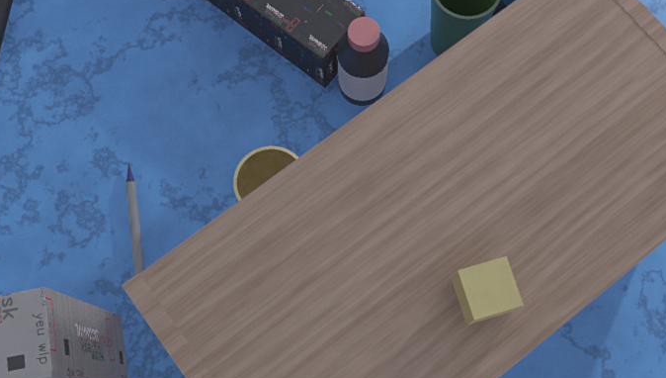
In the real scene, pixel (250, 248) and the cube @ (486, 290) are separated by 7 inches, point to point.
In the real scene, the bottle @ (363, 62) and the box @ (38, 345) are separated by 15 inches, point to point.
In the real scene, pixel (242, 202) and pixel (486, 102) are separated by 8 inches, point to point.
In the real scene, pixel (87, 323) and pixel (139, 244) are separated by 5 inches, point to point.
